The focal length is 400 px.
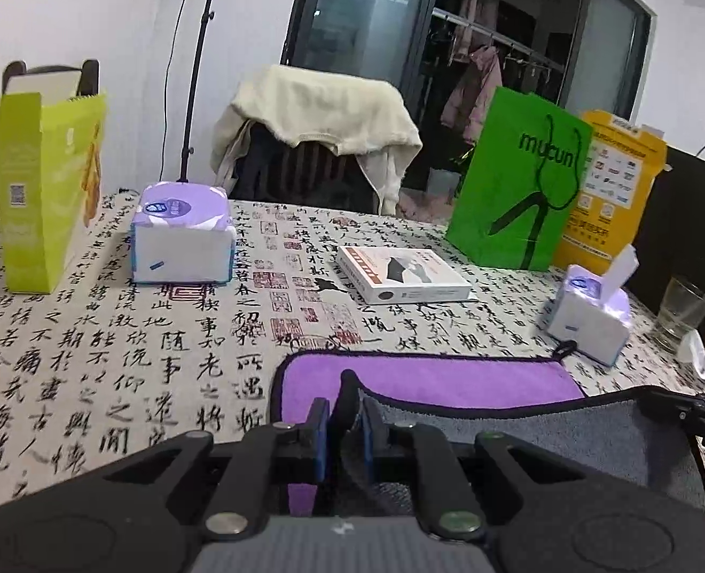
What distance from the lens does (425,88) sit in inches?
114.46

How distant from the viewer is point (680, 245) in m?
0.561

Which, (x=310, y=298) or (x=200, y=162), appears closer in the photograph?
(x=310, y=298)

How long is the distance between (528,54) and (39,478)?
3407 millimetres

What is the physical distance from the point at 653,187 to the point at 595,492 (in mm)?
864

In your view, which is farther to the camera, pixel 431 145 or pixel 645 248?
pixel 431 145

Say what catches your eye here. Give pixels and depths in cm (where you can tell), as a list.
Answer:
- grey underside (587, 433)
- tissue box (180, 235): 32.8 cm
- yellow-green carton (48, 187): 25.7 cm
- towel (431, 380): 30.5 cm
- flat white box (400, 272): 43.0 cm

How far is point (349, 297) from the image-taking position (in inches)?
15.93

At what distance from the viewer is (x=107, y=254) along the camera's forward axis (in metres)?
0.372

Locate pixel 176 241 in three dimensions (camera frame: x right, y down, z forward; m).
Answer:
(-0.156, -0.041, 0.329)

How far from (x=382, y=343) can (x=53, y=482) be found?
277mm

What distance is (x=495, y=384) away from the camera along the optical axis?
0.317m

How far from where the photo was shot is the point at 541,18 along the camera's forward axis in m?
2.877

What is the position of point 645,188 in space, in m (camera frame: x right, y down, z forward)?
(0.512, -0.178, 0.546)

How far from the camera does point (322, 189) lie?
4.332ft

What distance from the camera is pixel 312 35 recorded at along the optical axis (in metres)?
1.650

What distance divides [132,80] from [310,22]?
91.4cm

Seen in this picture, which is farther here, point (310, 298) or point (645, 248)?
point (645, 248)
